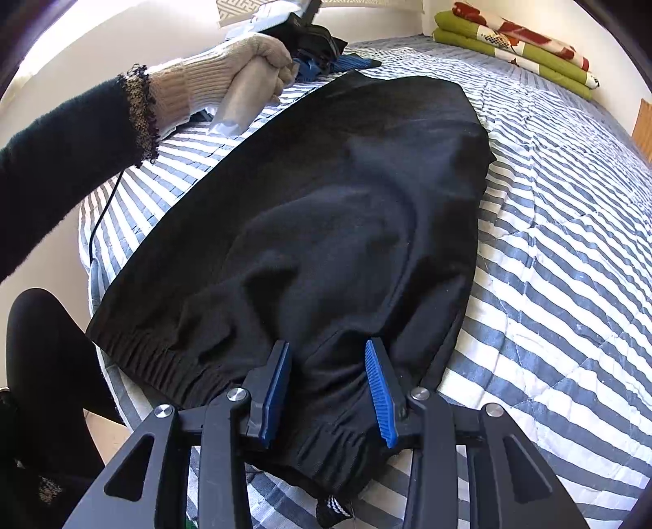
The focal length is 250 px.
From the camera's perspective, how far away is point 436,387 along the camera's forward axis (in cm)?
10.0

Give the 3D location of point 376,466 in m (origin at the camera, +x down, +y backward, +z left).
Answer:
(0.080, -0.086, -0.021)

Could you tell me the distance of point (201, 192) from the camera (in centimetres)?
16.6

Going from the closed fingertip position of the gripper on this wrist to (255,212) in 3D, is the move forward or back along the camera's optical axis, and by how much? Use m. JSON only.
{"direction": "forward", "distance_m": 0.037}

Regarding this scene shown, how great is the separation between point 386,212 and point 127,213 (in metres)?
0.305

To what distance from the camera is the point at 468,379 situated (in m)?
0.099

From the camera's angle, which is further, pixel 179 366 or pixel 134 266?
pixel 134 266

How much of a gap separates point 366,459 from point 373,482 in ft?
0.046

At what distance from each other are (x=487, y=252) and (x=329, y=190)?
110mm

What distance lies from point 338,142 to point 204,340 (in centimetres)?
18.6

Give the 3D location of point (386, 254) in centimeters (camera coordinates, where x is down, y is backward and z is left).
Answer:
(-1.4, -12.9, -3.1)

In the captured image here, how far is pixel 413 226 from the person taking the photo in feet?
0.429

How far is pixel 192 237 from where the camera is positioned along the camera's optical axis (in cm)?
15.6

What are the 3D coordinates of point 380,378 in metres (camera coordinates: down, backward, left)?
(0.035, -0.085, -0.019)

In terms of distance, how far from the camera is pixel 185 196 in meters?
0.163

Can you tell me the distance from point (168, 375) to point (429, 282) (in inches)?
5.70

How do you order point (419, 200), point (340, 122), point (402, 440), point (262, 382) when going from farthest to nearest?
point (340, 122)
point (419, 200)
point (262, 382)
point (402, 440)

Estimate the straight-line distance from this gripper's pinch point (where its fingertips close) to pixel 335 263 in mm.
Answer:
46

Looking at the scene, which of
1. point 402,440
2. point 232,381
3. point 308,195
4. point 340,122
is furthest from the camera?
point 340,122

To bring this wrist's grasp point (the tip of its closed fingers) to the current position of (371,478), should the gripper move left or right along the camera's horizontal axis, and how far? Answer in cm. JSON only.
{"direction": "right", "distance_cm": 1.9}

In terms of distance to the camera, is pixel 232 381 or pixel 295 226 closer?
pixel 232 381

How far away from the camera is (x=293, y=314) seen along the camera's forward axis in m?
0.123

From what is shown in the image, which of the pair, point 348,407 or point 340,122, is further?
point 340,122

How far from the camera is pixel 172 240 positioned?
0.152 meters

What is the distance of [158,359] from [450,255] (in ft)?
0.558

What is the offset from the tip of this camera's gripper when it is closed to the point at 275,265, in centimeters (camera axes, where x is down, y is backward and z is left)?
(-4.5, -0.6, 2.9)

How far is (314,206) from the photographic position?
0.152 m
